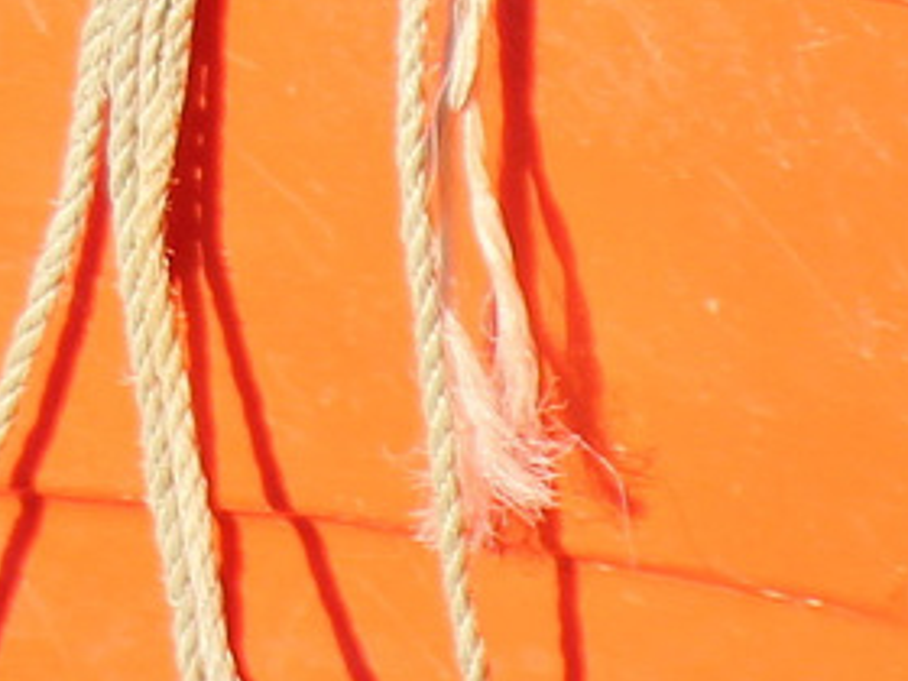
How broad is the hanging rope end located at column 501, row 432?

0.03 m

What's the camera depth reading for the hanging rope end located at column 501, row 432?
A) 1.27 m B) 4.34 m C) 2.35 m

A)

